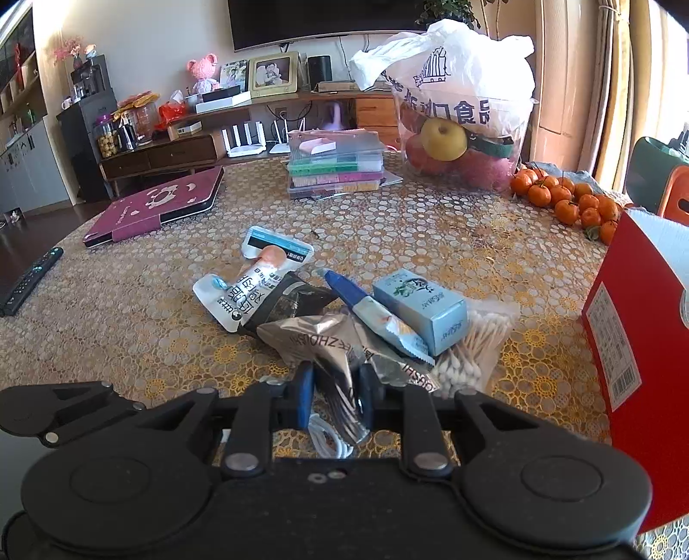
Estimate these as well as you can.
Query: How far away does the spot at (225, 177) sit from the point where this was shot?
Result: Maybe 0.546 meters.
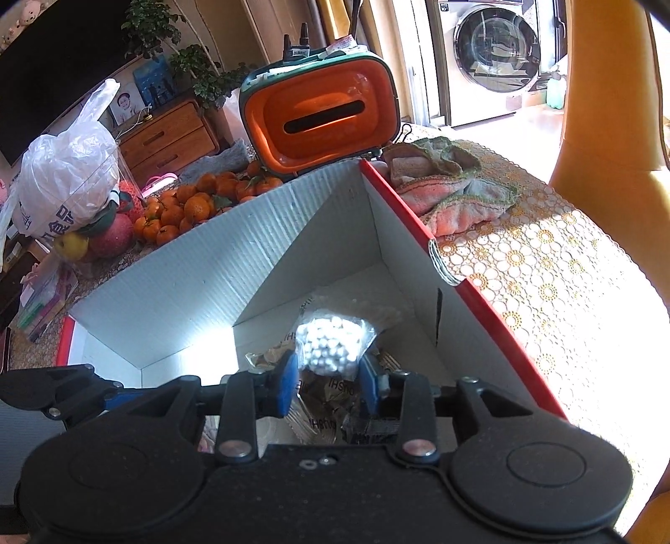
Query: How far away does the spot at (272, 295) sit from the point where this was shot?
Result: Maybe 0.268 meters.
